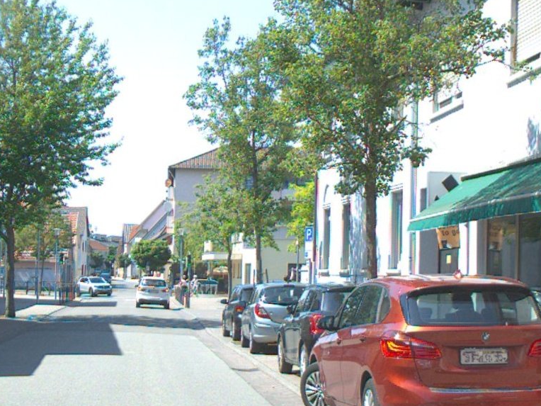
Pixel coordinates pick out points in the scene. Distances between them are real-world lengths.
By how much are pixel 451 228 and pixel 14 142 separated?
2259cm

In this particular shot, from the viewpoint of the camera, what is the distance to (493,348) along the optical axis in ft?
33.6

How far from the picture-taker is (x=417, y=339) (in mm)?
10149

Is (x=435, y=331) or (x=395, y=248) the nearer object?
(x=435, y=331)

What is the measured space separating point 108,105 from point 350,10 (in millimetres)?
25996

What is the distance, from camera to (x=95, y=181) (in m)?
44.8

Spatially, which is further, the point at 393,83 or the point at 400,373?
the point at 393,83

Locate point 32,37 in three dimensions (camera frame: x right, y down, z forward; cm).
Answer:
(-880, -581, 4198)

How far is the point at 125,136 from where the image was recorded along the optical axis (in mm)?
44855

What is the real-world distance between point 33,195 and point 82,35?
657cm

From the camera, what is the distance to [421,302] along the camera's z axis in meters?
10.7

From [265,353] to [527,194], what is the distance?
1030 cm

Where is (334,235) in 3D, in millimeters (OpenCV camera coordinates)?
(1779, 868, 32333)

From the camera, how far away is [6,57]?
41686 millimetres

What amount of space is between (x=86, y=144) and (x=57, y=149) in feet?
16.3

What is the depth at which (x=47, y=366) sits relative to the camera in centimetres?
1783

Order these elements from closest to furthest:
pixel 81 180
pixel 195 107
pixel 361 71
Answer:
pixel 361 71, pixel 195 107, pixel 81 180

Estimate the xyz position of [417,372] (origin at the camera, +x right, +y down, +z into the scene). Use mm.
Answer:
(1283, 1414, 10078)

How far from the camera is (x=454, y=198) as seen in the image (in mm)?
18923

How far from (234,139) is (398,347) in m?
17.8

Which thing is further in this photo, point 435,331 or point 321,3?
point 321,3

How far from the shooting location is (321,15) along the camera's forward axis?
582 inches

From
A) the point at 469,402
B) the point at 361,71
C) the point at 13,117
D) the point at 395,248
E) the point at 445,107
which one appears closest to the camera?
the point at 469,402
